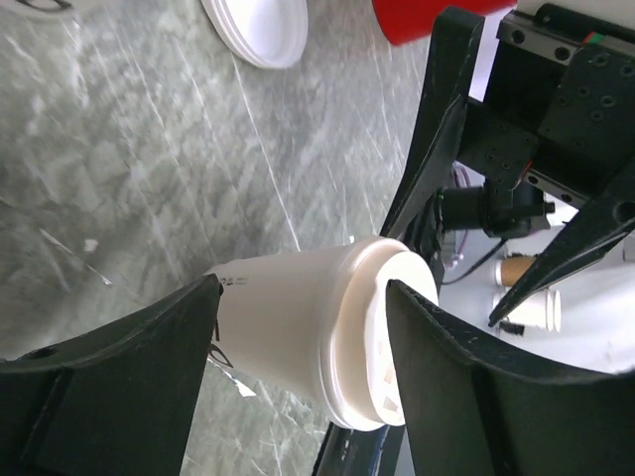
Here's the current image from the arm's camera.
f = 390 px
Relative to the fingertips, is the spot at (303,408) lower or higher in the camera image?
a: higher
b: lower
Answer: b
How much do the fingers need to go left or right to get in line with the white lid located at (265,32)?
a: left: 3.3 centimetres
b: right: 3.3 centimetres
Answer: a
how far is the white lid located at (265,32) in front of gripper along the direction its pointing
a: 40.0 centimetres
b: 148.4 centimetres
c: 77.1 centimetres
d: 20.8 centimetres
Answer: d
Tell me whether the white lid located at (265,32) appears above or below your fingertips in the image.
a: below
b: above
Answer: b
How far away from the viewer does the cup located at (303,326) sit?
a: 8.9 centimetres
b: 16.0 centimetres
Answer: b
